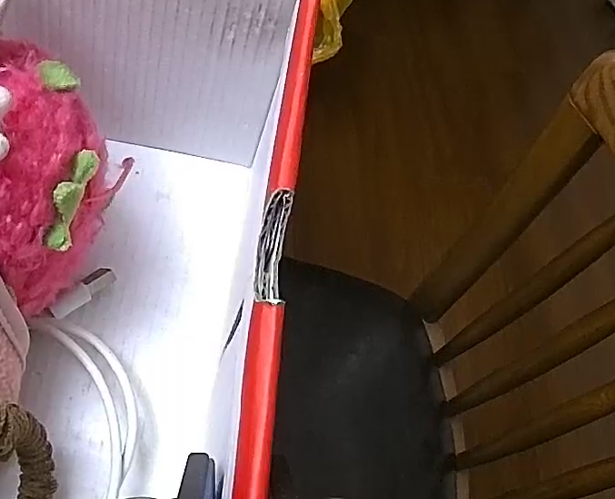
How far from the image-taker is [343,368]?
62.7 cm

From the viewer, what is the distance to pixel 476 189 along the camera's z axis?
137.0 cm

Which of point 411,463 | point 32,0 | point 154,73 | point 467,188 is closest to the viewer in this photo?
point 32,0

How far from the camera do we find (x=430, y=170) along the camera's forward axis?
1364 millimetres

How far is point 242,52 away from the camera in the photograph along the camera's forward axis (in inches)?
8.73

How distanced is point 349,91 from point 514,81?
1.566ft

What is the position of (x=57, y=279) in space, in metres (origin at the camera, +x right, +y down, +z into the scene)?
(-0.071, 0.008, 0.183)

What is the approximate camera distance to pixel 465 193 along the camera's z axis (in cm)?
135.4

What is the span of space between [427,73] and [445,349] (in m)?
1.037

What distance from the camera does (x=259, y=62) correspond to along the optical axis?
22.5 centimetres

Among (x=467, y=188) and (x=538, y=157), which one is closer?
(x=538, y=157)

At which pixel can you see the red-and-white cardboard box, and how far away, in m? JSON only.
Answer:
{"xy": [151, 4], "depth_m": 0.205}

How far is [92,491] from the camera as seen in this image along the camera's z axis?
0.199m

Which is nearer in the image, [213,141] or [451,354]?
[213,141]

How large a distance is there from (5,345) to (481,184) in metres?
1.305

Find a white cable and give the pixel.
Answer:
(114, 385)

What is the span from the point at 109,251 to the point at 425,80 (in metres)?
1.373

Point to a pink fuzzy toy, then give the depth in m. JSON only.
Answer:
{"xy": [42, 185], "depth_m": 0.167}

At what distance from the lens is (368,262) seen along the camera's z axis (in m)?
1.203

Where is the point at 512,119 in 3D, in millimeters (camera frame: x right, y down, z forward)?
(486, -311, 1527)
